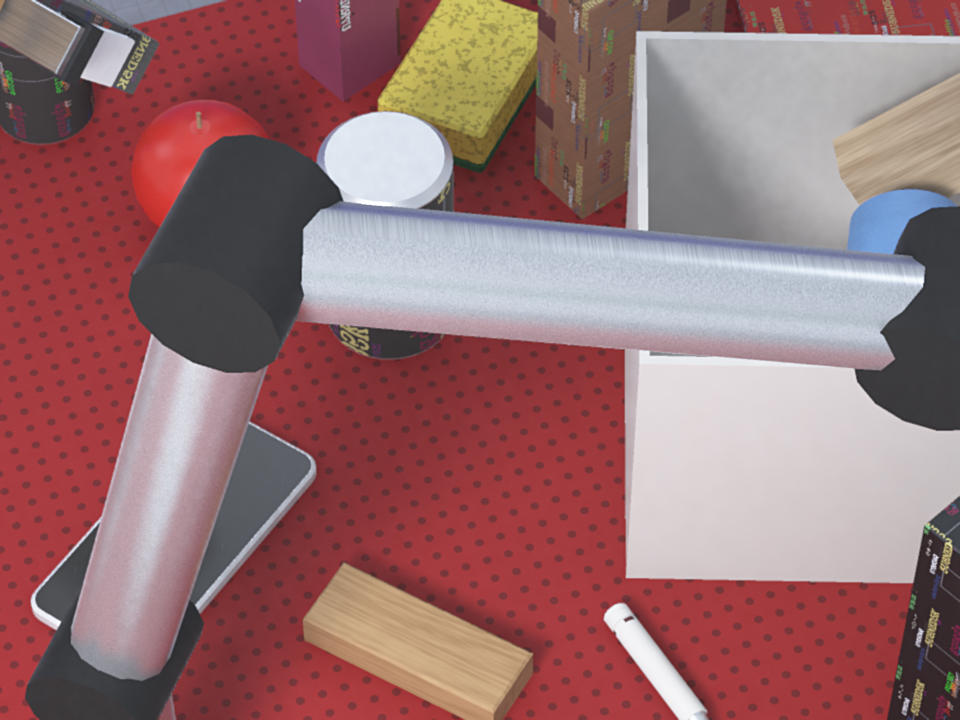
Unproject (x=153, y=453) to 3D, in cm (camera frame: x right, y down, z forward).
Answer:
(-11.7, 3.4, 114.3)

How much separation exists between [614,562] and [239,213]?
54.0 cm

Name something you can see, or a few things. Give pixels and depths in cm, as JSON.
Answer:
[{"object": "sponge", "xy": [468, 75], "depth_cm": 169.1}]

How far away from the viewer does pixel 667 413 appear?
56.21 inches

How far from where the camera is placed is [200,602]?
151.7 centimetres

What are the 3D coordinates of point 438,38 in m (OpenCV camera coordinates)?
(-0.022, -0.173, 1.708)

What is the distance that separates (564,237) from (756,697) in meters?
0.472

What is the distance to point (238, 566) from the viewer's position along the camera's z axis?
1.535 metres

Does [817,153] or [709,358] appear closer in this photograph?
[709,358]

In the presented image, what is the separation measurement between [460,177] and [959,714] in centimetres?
43.4

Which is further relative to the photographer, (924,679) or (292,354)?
(292,354)

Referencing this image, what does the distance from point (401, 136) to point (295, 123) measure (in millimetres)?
180

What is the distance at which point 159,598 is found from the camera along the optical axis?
1.230m

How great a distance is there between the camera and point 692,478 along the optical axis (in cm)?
146.7

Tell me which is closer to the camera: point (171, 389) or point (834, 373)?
point (171, 389)

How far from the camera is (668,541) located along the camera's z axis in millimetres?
1509

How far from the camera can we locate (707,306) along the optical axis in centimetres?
108.5

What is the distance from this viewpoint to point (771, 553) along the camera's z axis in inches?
59.64
